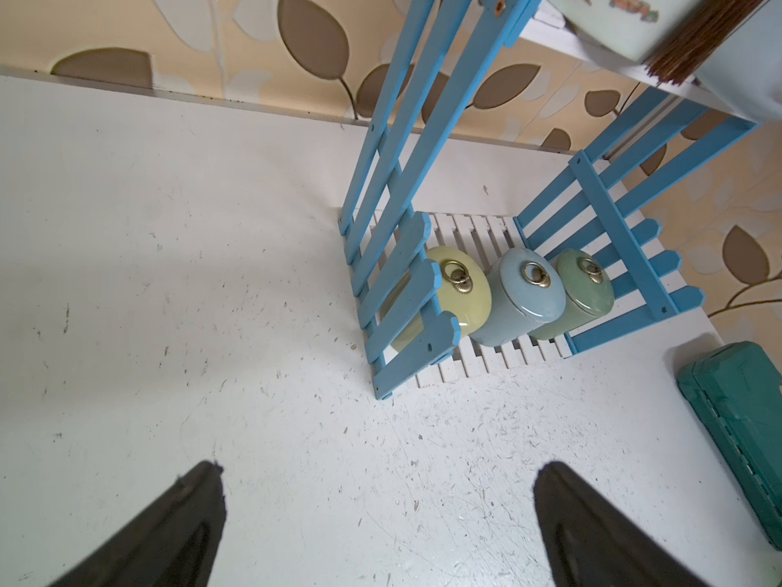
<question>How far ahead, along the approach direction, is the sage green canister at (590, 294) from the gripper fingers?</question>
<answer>250 millimetres</answer>
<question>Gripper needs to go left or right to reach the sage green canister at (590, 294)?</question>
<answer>right</answer>
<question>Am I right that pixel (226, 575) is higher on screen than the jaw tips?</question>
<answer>no</answer>
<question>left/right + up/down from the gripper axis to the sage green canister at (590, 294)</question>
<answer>right by 224 millimetres and down by 74 millimetres</answer>
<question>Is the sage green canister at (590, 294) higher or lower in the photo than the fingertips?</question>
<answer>higher</answer>
